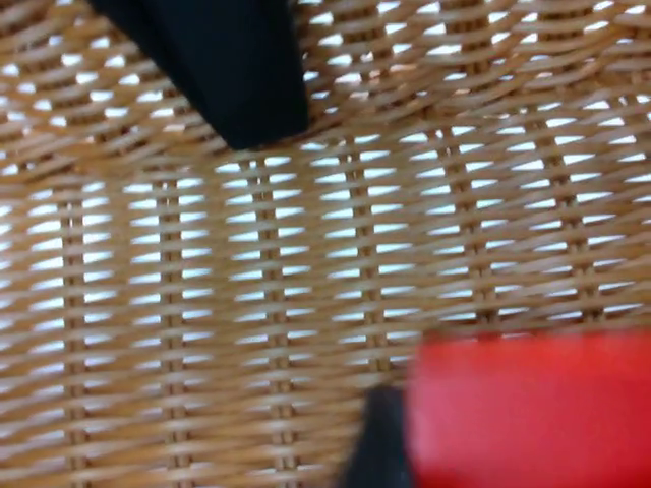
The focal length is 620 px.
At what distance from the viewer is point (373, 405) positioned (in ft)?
0.338

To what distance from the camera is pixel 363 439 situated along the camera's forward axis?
0.293ft

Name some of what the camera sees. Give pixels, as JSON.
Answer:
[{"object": "red block", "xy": [529, 406]}, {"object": "woven floor", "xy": [255, 255]}]

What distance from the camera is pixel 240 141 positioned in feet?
0.477

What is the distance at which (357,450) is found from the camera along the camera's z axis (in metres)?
0.085

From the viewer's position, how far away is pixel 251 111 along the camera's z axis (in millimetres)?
142

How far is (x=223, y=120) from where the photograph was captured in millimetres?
141

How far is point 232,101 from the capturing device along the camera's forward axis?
139 millimetres
